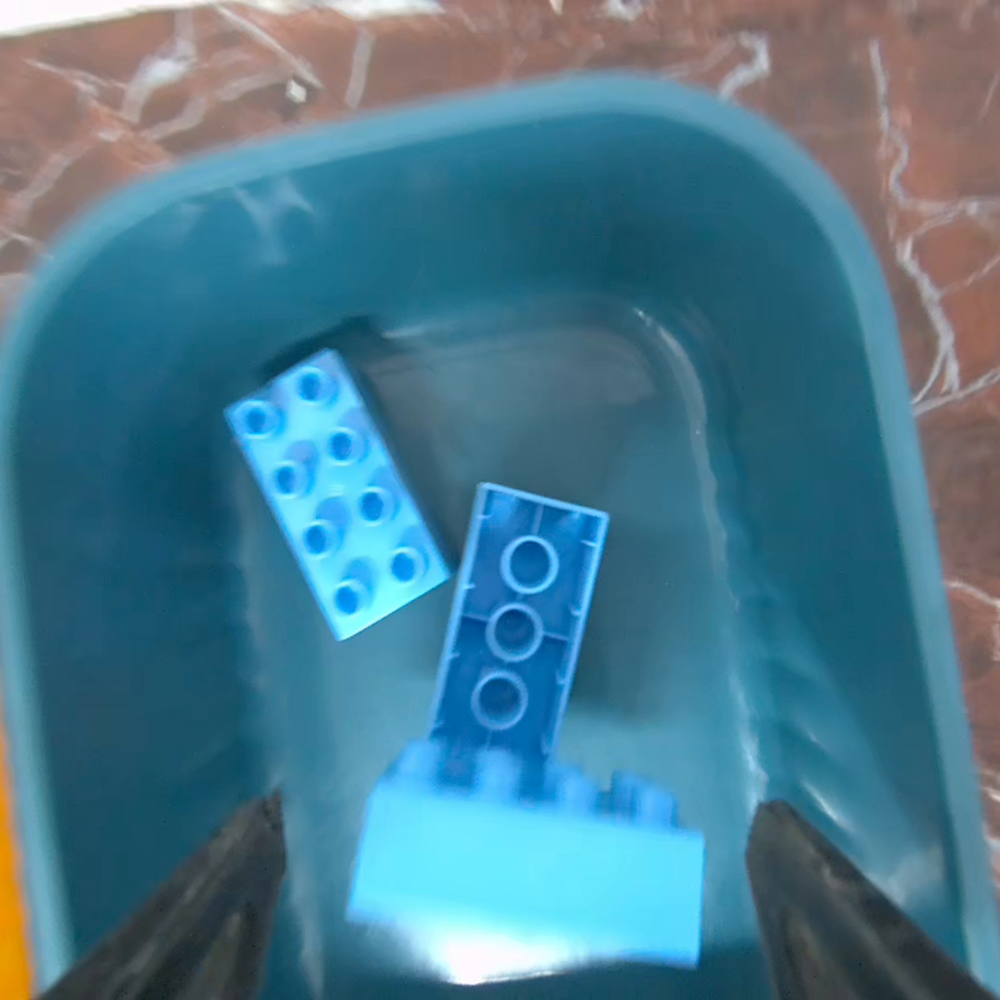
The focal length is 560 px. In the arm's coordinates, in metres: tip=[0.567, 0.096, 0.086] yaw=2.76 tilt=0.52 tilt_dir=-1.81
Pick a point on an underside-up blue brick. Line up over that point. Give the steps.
Underside-up blue brick: at (520, 622)
Spot straight below the gripper: (515, 735)
Gap right in the picture ≈ 0.002 m
Gap up in the picture ≈ 0.025 m
Picture right, in the arm's axes = (cos(yaw), sin(yaw)) = (cos(2.76), sin(2.76)) = (-0.928, 0.372)
Picture up, in the arm's axes = (-sin(yaw), cos(yaw)) = (-0.372, -0.928)
Move = gap right × picture right + gap up × picture up = 0.002 × (-0.928, 0.372) + 0.025 × (-0.372, -0.928) = (-0.011, -0.022) m
Goal = tip + move = (0.567, 0.096) + (-0.011, -0.022) = (0.556, 0.074) m
Length of the move = √((-0.011)² + (-0.022)²) = 0.025 m
Lined up before the move (within 0.02 m)? 0.025 ≥ 0.02, so no
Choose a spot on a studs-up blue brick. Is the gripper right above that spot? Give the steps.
Studs-up blue brick: at (334, 493)
Spot straight below the gripper: (515, 735)
Gap right in the picture ≈ -0.046 m
Gap up in the picture ≈ 0.055 m
Picture right, in the arm's axes = (cos(yaw), sin(yaw)) = (cos(2.76), sin(2.76)) = (-0.928, 0.372)
Picture up, in the arm's axes = (-sin(yaw), cos(yaw)) = (-0.372, -0.928)
Move = gap right × picture right + gap up × picture up = -0.046 × (-0.928, 0.372) + 0.055 × (-0.372, -0.928) = (0.022, -0.068) m
Goal = tip + move = (0.567, 0.096) + (0.022, -0.068) = (0.589, 0.028) m
Length of the move = √(0.022² + (-0.068)²) = 0.071 m
Lined up (within 0.02 m)? 0.071 ≥ 0.02, so no
